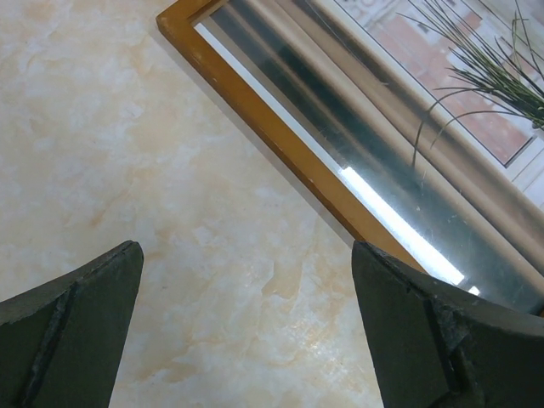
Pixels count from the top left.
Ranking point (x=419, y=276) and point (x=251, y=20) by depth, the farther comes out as point (x=251, y=20).
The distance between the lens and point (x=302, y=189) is 33.2cm.
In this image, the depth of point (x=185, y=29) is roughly 32.4cm.
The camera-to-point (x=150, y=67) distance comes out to 33.4cm.
